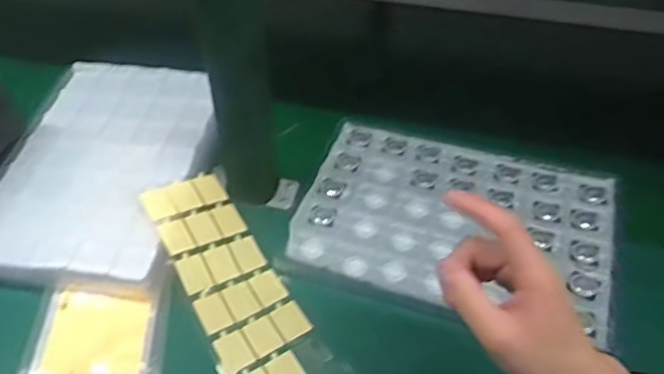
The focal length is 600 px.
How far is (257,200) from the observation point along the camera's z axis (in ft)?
2.08

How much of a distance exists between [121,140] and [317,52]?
55.87 inches

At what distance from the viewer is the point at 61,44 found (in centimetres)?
133.5

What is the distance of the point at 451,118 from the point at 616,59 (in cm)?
72.2

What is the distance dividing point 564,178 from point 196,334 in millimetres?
423

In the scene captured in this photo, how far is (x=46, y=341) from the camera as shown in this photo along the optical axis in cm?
52.1

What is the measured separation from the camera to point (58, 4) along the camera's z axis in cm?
128.1

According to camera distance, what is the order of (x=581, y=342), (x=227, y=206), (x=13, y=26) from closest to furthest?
(x=581, y=342), (x=227, y=206), (x=13, y=26)

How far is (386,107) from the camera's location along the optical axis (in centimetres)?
205.2

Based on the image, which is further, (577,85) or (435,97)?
(435,97)

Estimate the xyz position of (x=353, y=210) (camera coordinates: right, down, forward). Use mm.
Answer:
(22, 25, 639)

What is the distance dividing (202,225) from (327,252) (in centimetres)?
12.7

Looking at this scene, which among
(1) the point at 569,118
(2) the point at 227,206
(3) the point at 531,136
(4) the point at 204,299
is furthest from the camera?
(3) the point at 531,136

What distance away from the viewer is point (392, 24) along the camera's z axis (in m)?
1.67

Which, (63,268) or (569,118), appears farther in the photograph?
(569,118)

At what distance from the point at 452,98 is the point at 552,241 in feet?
4.23

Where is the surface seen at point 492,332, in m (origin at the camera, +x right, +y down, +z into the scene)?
(0.099, 0.091, 0.378)

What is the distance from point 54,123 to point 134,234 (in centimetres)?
21.5

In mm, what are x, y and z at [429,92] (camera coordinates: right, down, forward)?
(301, -294, 1893)

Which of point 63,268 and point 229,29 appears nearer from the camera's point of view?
point 229,29

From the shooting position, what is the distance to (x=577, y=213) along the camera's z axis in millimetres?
635

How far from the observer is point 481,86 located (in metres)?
1.71

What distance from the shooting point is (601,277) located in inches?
22.64
